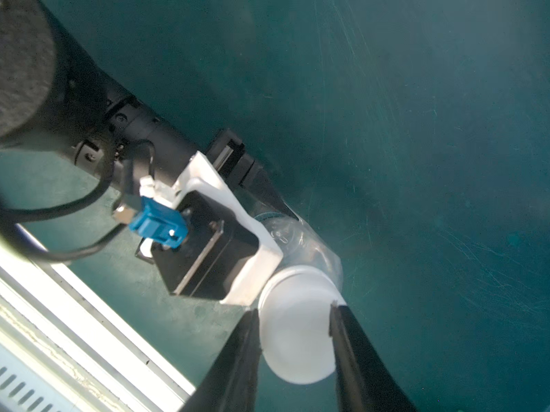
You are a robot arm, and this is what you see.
The distance between the lens and the white bottle cap at <297, 327> is 4.0 in.
The photo places the point at <339, 391> at a depth of 3.4 in.
In camera coordinates, the point at <104, 360> has a depth of 10.3 in.
